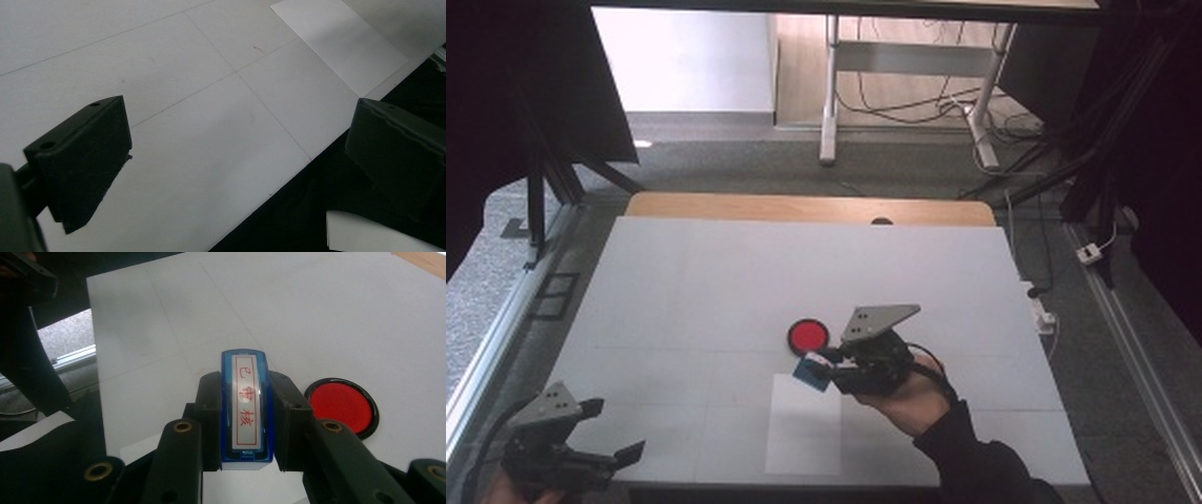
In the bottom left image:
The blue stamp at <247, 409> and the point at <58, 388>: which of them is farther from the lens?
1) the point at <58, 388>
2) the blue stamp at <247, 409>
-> 1) the point at <58, 388>
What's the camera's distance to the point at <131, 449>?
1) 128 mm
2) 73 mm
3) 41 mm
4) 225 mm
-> 4) 225 mm
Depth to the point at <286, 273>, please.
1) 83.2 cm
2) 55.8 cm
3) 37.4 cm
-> 3) 37.4 cm
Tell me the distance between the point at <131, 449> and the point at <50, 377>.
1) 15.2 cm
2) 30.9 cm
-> 2) 30.9 cm
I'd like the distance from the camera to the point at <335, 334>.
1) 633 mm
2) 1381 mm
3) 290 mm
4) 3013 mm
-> 3) 290 mm
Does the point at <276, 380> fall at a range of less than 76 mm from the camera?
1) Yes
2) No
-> 2) No
